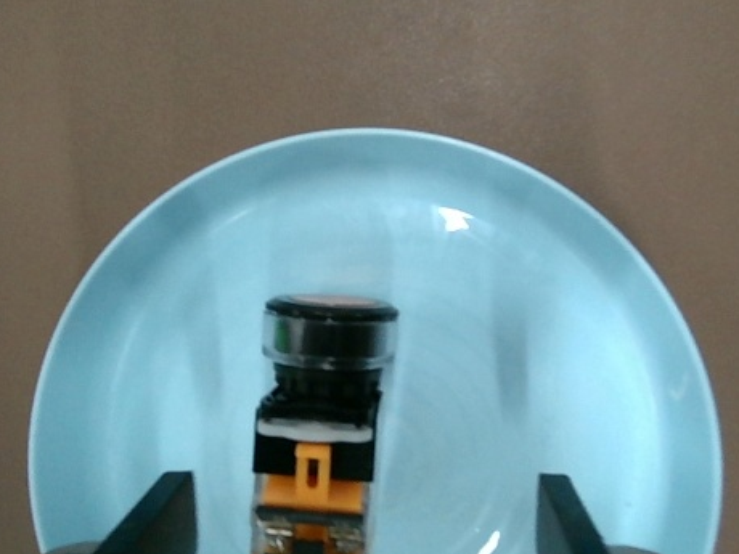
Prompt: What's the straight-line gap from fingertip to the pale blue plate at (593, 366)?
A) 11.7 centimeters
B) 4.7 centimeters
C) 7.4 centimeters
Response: C) 7.4 centimeters

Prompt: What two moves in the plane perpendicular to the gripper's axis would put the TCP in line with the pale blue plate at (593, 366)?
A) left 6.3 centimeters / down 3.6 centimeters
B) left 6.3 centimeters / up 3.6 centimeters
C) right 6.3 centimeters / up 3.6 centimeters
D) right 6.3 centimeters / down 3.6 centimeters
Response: C) right 6.3 centimeters / up 3.6 centimeters

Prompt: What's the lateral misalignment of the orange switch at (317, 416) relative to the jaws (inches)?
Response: left 0.4 inches

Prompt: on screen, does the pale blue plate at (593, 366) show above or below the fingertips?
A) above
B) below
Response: A) above

